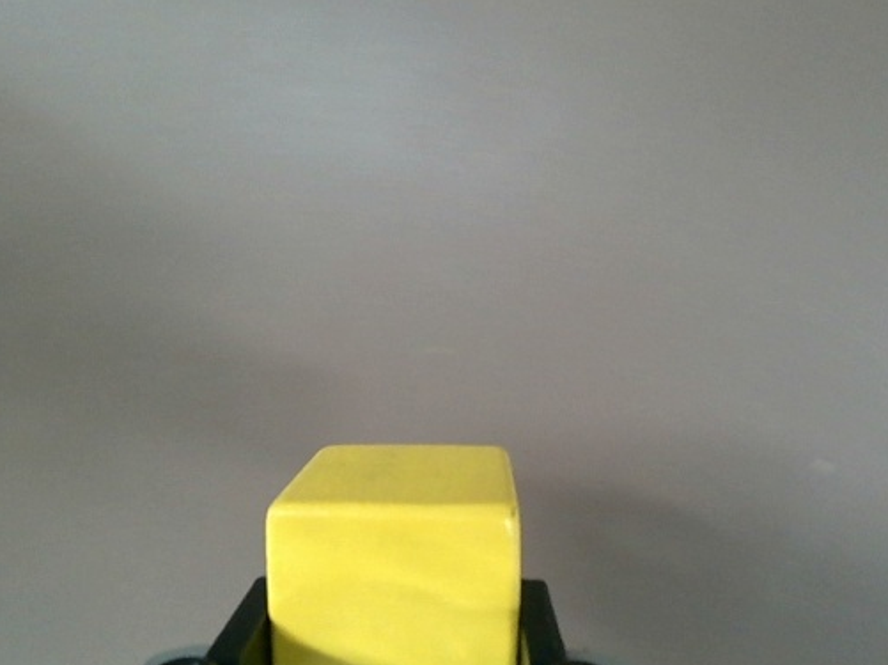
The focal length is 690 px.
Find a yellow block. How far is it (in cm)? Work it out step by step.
Position in the image: (392, 538)
Opposite edges: (268, 591), (518, 591)
Apparent span = 518 - 268 = 250 px
Actual span ≈ 4.8 cm
Depth = focal length × actual span / apparent span = 690 × 4.8 / 250 = 13.2 cm
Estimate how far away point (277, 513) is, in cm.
13.2
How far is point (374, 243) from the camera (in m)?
0.308
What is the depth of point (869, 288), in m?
0.278
